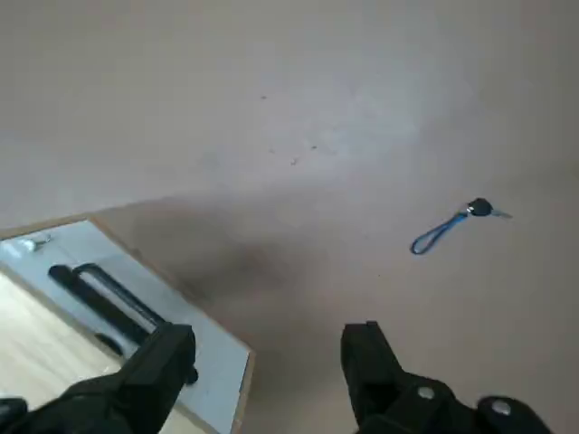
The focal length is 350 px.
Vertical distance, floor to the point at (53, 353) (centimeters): 20.9
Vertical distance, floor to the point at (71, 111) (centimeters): 0.0
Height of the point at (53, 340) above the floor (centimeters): 20.8
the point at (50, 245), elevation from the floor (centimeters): 12.4
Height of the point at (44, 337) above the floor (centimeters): 20.8
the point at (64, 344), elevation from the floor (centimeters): 20.8
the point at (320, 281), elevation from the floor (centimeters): 0.0
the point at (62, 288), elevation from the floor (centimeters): 17.1
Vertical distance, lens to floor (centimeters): 52.8
